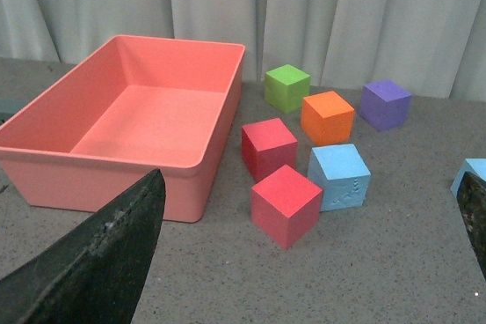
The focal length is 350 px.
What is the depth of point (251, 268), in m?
0.381
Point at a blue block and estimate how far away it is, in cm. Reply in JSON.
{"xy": [338, 170], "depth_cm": 43.3}
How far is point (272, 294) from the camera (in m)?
0.359
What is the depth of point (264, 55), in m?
0.696
